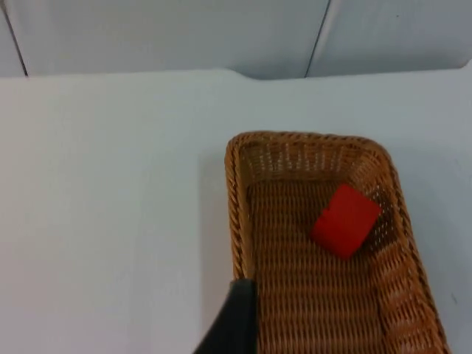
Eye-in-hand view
Based on the photo, the length of the cube is estimated at seventy millimetres.
The camera is separated from the basket by four hundred thirty-nine millimetres.
The estimated width of the cube is forty-eight millimetres.
From the lens, the cube is about four hundred forty-eight millimetres away.
